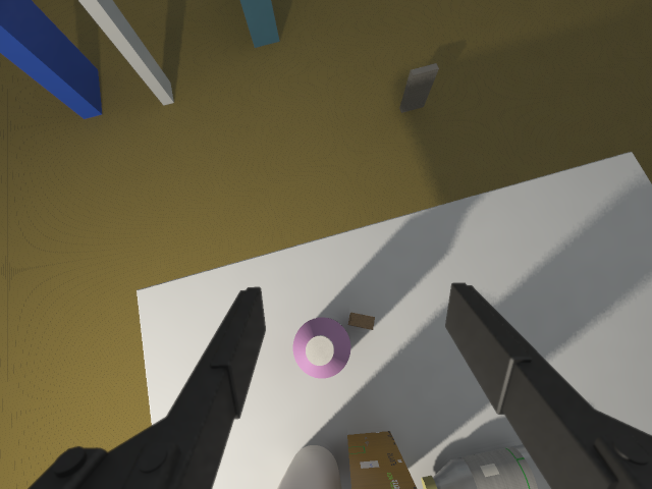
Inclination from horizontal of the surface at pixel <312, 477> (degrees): 87
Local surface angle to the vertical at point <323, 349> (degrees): 90
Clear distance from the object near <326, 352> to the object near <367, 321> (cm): 0.8
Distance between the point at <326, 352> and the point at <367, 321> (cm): 10.4
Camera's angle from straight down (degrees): 15
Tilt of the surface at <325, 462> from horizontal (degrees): 85
